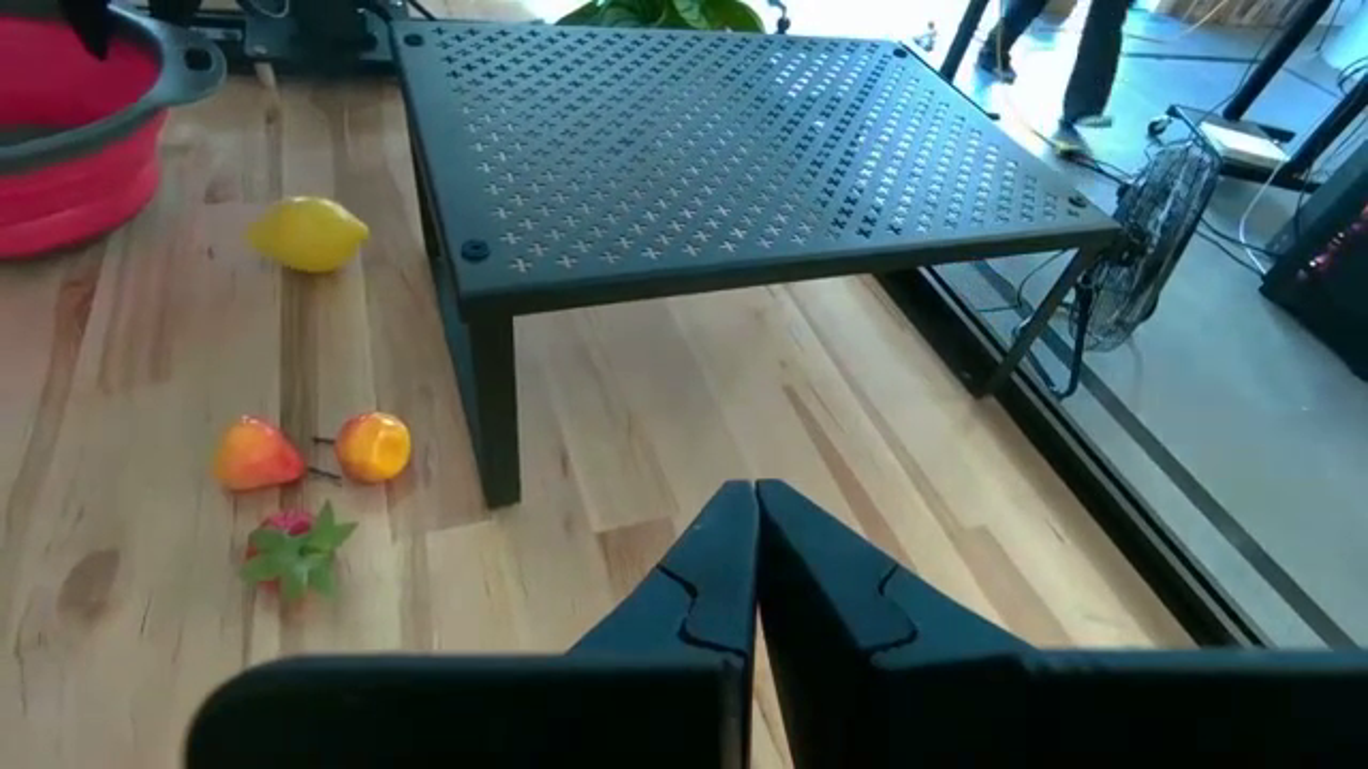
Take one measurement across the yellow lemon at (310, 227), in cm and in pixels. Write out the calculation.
Physical size ≈ 4.4 cm
Edge pixels: (286, 265), (328, 201)
Size in the image = √((328 − 286)² + (265 − 201)²) = 77 px
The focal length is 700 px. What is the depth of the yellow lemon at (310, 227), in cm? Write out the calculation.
Depth = focal length × physical size ÷ size in the image = 700 × 4.4 ÷ 77 = 40.0 cm
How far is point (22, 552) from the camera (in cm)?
27.6
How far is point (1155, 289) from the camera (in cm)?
177.9
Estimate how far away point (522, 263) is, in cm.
24.1
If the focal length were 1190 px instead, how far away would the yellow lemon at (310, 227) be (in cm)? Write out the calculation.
Depth = focal length × physical size ÷ size in the image = 1190 × 4.4 ÷ 77 = 68.0 cm
